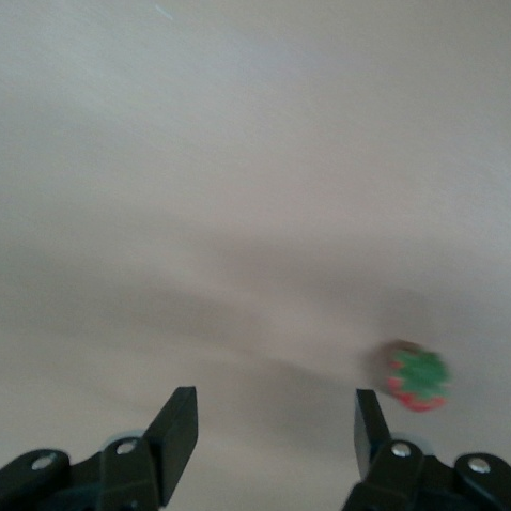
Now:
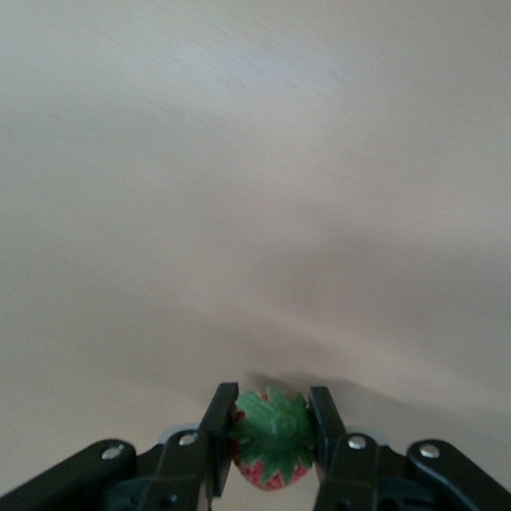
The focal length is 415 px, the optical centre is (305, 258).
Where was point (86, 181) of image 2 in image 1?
[165, 184]
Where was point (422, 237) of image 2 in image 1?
[432, 226]
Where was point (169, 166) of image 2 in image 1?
[239, 172]
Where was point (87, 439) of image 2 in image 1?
[155, 402]
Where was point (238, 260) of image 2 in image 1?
[294, 246]
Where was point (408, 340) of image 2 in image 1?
[421, 301]
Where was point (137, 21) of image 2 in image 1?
[217, 58]
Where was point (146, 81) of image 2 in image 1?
[223, 105]
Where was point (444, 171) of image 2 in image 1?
[447, 179]
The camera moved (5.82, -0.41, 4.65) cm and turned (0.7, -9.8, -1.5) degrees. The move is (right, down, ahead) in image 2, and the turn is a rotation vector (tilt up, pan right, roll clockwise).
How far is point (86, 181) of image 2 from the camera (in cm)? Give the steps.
Match in image 1: (165, 184)
Lens distortion: small
Without the rotation = (165, 184) rotated by (-0.7, 9.8, 1.5) degrees = (242, 190)
Disparity in x = 242 - 86 = 156 px
Pixels from centre = 242 - 305 = -63 px
Depth = (focal length * move right - pixels from centre * move ahead) / disparity = (415 * 5.82 - (-63) * 4.65) / 156 = (2415.3 - (-292.95)) / 156 = 2708.25 / 156 = 17.4 cm
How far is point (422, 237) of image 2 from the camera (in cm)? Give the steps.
Match in image 1: (432, 226)
Lens distortion: small
Without the rotation = (432, 226) rotated by (-0.7, 9.8, 1.5) degrees = (515, 234)
Disparity in x = 515 - 422 = 93 px
Pixels from centre = 515 - 305 = 210 px
Depth = (focal length * move right - pixels from centre * move ahead) / disparity = (415 * 5.82 - 210 * 4.65) / 93 = (2415.3 - 976.5) / 93 = 1438.8 / 93 = 15.5 cm
